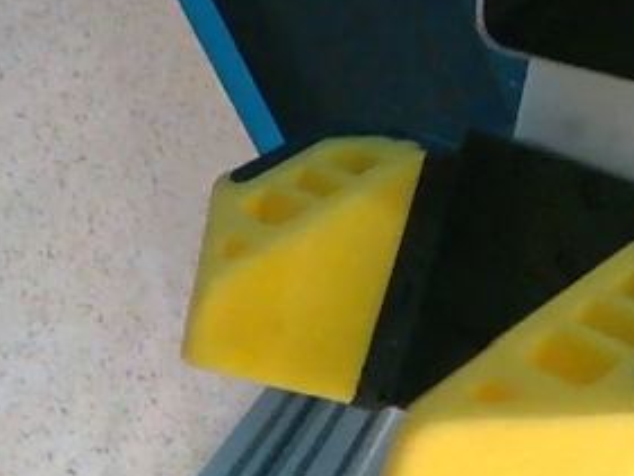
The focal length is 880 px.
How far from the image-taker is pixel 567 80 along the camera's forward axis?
0.593ft

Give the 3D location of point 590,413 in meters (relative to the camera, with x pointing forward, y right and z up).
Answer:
(0.115, 0.036, -0.023)

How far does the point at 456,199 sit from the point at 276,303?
0.05 metres

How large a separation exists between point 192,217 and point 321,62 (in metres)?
0.19

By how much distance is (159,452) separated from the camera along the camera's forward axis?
0.48 metres

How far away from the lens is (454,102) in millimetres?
666

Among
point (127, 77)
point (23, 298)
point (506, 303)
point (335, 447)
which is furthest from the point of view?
point (335, 447)

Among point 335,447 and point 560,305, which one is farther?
point 335,447

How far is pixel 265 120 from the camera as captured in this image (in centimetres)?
70.3

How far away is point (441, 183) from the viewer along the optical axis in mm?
189

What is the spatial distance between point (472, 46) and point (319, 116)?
5.27 inches

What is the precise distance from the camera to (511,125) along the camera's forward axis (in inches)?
25.82

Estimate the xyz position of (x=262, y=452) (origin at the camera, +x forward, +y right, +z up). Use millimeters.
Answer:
(561, -35, -139)

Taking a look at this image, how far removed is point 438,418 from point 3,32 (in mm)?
441

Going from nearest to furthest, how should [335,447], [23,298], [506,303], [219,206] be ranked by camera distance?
[219,206] → [506,303] → [23,298] → [335,447]

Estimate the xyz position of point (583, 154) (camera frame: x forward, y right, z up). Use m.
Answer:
(0.182, 0.054, 0.017)

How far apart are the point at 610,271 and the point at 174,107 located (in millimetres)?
490

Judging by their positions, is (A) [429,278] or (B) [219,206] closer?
(B) [219,206]

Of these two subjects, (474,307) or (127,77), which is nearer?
(474,307)

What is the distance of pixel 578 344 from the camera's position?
128 millimetres

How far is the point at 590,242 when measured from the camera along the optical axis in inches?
6.92

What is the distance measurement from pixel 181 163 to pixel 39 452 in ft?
0.77

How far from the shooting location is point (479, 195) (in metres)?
0.19
